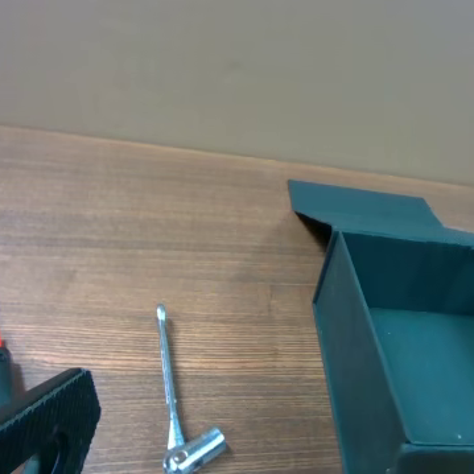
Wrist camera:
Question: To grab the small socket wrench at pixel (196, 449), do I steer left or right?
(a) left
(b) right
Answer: a

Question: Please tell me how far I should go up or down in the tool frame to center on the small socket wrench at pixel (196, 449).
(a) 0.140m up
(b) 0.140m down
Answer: b

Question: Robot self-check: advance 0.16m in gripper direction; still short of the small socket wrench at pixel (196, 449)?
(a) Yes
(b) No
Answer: b

